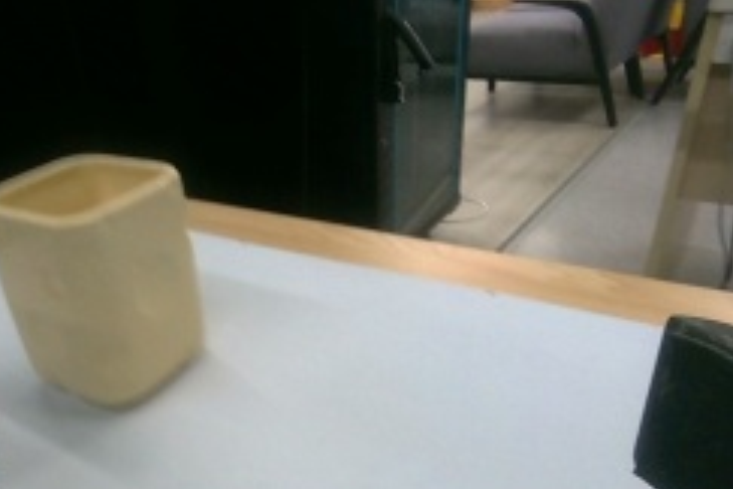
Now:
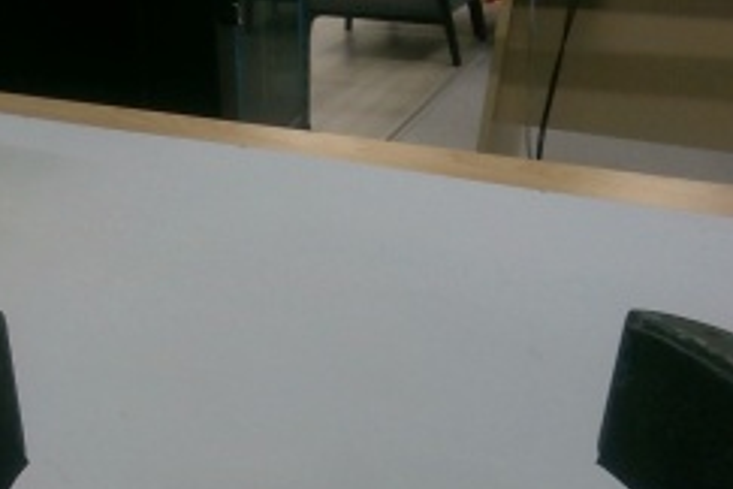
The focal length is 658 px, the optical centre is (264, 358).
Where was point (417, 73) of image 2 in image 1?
[569, 136]
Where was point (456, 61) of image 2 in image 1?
[613, 122]
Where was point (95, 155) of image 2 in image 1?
[327, 297]
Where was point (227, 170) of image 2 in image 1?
[482, 325]
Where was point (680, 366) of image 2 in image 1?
on the gripper
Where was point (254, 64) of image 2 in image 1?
[410, 139]
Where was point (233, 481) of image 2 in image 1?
out of view
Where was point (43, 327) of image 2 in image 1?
out of view
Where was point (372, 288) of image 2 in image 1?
out of view
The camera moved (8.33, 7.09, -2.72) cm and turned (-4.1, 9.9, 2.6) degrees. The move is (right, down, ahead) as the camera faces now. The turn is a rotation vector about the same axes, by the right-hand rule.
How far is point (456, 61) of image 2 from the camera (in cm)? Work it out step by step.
In image 1: (613, 122)
Lens distortion: small
With the camera's turn undone = (613, 122) rotated by (4.1, -9.9, -2.6) degrees = (475, 74)
Shift in x = 475 - 456 = 19 px
Pixels from centre = 475 - 264 = 211 px
Depth = (focal length * move right - pixels from centre * move ahead) / shift = (658 * 8.33 - 211 * (-2.72)) / 19 = (5481.14 - (-573.92)) / 19 = 6055.06 / 19 = 318.7 cm
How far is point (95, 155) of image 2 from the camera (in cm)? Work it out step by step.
In image 1: (327, 297)
Lens distortion: small
With the camera's turn undone = (327, 297) rotated by (4.1, -9.9, -2.6) degrees = (209, 249)
Shift in x = 209 - 95 = 114 px
Pixels from centre = 209 - 264 = -55 px
Depth = (focal length * move right - pixels from centre * move ahead) / shift = (658 * 8.33 - (-55) * (-2.72)) / 114 = (5481.14 - 149.6) / 114 = 5331.54 / 114 = 46.8 cm
